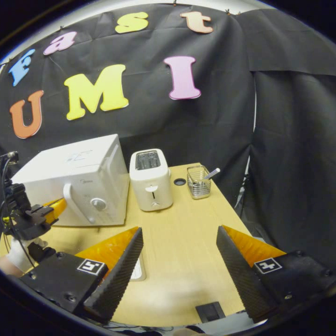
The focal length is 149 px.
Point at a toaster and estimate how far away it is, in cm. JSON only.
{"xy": [151, 179], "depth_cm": 44.2}
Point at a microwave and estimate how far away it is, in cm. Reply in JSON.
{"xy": [79, 179], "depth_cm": 32.1}
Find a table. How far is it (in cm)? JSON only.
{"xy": [177, 261], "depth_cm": 32.8}
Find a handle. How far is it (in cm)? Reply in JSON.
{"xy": [72, 204], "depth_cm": 32.4}
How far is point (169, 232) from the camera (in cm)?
42.4
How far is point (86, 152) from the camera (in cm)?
42.1
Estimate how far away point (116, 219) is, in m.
0.427
